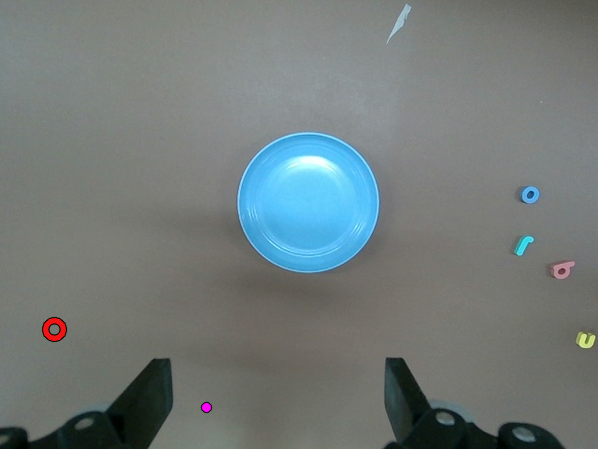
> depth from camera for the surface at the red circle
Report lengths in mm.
569 mm
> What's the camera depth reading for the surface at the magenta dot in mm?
598 mm
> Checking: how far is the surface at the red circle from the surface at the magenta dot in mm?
271 mm
